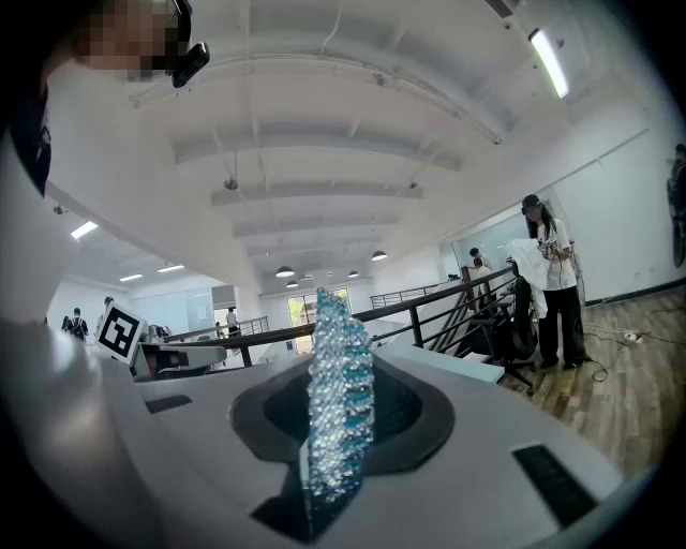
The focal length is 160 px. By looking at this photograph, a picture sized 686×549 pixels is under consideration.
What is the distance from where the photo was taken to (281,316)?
21.513 feet

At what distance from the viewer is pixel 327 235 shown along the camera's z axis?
532.2 cm

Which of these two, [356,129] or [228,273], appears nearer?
[356,129]

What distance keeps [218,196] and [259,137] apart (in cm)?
174.0

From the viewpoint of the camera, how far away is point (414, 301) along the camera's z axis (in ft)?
4.637

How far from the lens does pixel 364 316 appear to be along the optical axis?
1.260 m

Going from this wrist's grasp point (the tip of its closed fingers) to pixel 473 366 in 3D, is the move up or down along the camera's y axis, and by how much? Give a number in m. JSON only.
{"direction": "down", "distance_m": 0.345}

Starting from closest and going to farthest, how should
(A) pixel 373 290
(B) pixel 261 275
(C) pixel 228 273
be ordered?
(C) pixel 228 273 → (B) pixel 261 275 → (A) pixel 373 290

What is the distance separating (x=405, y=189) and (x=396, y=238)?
198.5 cm

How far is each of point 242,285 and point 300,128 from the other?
187.71 inches

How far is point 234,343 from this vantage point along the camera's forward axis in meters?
0.964

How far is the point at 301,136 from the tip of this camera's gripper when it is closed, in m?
3.055

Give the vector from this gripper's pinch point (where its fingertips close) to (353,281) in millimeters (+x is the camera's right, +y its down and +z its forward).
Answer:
(369, 355, 7484)

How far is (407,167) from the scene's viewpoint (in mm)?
3161

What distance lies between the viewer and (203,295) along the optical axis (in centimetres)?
429.6

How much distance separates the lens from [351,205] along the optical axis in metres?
4.230

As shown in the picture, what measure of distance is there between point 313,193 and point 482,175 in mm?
3892

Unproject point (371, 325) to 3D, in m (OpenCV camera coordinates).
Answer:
(1.210, 2.461, 7.311)

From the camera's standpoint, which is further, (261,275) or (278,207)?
(261,275)

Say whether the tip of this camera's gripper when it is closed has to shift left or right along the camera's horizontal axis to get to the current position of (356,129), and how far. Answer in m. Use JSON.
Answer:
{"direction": "right", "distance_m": 0.185}

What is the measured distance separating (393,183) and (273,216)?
124.09 inches

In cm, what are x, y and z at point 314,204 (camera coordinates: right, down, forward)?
(-77.9, -173.0, 386.3)

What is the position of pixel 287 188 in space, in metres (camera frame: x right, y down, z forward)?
(-1.292, -1.898, 3.274)

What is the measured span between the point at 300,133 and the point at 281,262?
185.32 inches

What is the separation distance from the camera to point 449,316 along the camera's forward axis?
3.116 meters

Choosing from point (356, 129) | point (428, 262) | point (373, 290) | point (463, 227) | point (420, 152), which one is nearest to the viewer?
point (356, 129)

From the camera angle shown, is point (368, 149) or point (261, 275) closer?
point (368, 149)
